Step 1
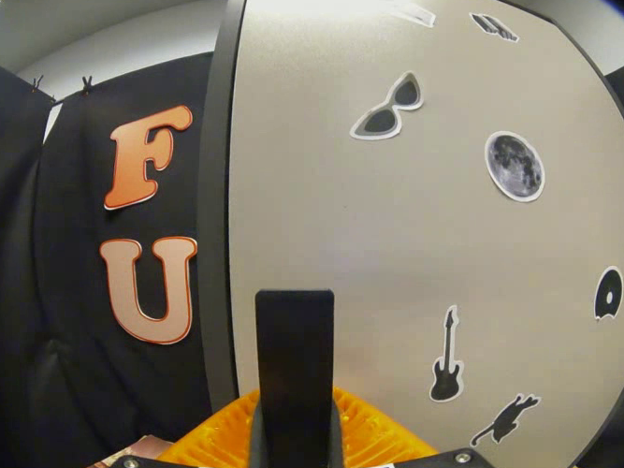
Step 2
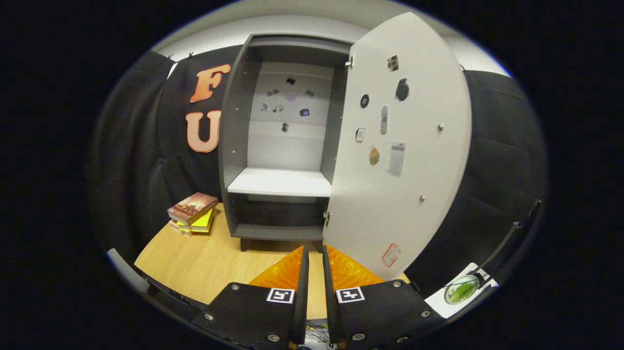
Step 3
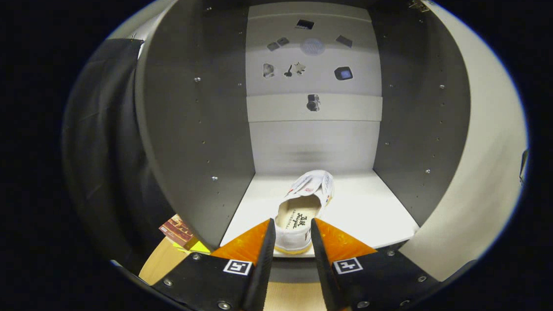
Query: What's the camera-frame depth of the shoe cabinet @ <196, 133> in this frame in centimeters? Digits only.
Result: 18.8
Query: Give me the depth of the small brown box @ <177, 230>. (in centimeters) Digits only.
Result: 42.1
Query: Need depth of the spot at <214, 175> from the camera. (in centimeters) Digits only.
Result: 23.4
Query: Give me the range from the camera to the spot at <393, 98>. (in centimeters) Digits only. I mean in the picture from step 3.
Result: 26.1
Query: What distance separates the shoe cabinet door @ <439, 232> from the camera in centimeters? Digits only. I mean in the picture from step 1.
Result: 14.4
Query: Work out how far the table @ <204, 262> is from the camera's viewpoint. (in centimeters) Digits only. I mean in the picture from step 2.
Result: 39.0
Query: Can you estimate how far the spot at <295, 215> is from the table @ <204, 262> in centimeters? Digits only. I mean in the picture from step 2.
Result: 44.2
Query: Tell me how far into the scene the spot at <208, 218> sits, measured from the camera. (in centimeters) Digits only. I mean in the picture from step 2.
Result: 55.6
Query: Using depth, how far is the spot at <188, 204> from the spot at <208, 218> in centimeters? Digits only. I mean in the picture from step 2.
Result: 14.3
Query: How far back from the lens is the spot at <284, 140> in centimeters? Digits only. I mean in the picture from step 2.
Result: 66.4
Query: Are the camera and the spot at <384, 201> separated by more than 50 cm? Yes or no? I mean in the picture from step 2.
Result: no
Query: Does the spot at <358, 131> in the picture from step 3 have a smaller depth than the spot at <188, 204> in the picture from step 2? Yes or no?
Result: yes
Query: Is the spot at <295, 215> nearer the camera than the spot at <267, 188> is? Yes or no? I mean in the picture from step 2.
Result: no
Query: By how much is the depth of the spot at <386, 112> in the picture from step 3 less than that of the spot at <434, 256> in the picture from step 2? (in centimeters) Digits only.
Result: 24.2
